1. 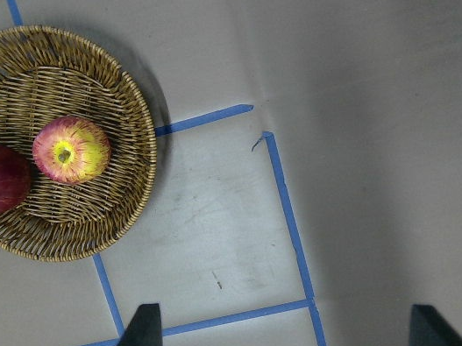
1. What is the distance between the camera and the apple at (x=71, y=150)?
0.39 m.
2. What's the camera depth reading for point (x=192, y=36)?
0.41 m.
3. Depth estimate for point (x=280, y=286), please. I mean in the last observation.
0.44 m.
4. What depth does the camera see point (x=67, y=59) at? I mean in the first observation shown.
0.42 m.
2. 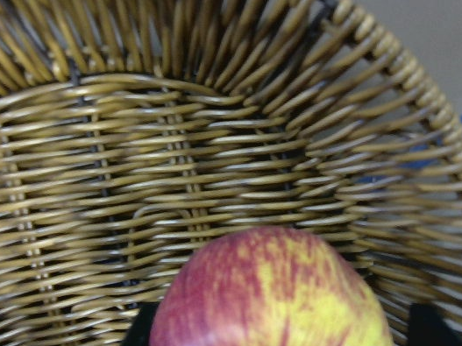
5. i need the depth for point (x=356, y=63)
0.15 m.
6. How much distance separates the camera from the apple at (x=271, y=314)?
0.10 m.
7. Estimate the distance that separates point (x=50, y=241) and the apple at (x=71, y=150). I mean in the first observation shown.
0.12 m.
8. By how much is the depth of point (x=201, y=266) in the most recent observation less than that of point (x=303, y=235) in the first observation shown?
0.31 m.
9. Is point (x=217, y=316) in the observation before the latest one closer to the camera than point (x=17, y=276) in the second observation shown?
No.
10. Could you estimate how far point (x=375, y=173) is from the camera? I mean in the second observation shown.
0.16 m.
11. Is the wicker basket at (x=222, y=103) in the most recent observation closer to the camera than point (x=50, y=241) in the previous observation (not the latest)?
Yes.
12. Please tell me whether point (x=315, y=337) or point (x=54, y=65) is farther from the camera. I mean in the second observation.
Point (x=54, y=65).
